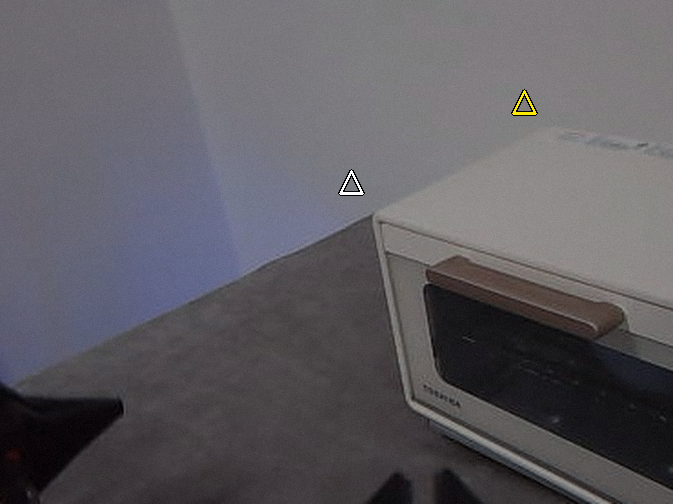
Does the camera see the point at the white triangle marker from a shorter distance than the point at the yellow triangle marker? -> No
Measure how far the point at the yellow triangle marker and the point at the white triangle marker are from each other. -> 362 mm
